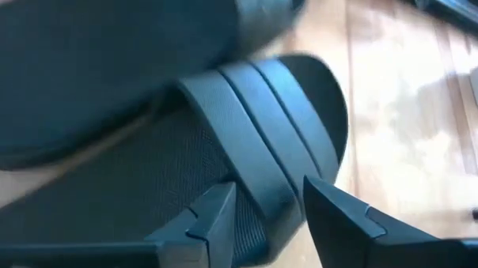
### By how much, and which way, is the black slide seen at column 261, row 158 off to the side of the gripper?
left by 7 mm

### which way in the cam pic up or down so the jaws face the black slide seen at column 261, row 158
up

